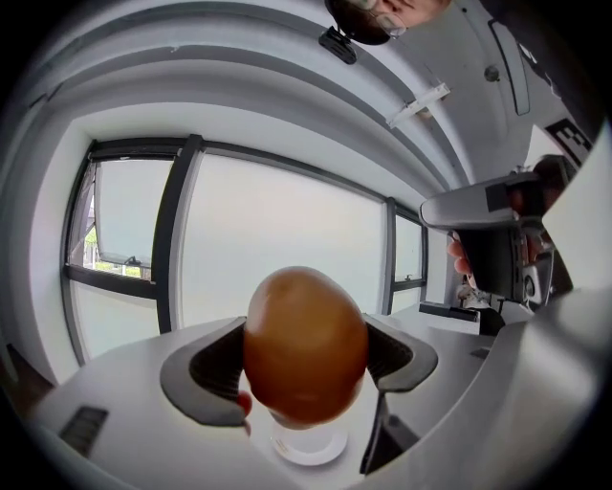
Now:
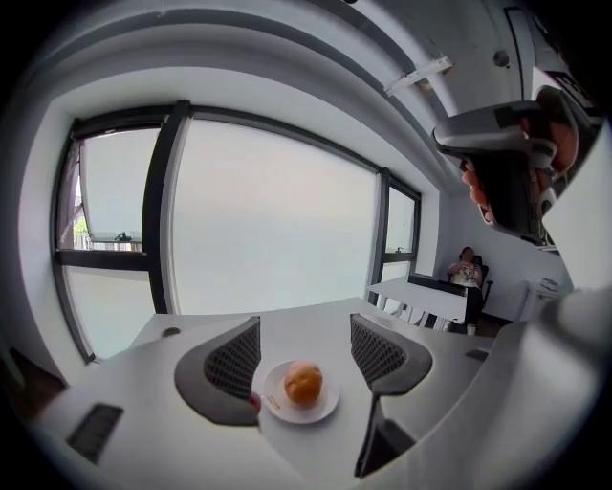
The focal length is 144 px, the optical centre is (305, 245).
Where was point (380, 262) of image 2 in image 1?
[389, 293]
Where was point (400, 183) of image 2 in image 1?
[406, 210]
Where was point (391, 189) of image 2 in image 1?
[397, 217]
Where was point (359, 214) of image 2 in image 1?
[366, 245]
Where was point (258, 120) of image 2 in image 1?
[267, 156]
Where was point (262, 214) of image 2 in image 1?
[270, 248]
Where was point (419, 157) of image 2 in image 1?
[422, 183]
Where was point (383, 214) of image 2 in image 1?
[391, 243]
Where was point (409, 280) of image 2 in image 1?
[420, 309]
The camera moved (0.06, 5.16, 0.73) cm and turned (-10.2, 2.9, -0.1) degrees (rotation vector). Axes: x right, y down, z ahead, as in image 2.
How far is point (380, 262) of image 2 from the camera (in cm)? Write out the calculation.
In image 1: (389, 293)
Lens distortion: too large to triangulate
Estimated depth ~ 128.2 cm
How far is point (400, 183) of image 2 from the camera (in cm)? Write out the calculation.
In image 1: (406, 210)
Lens distortion: too large to triangulate
Estimated depth ~ 131.4 cm
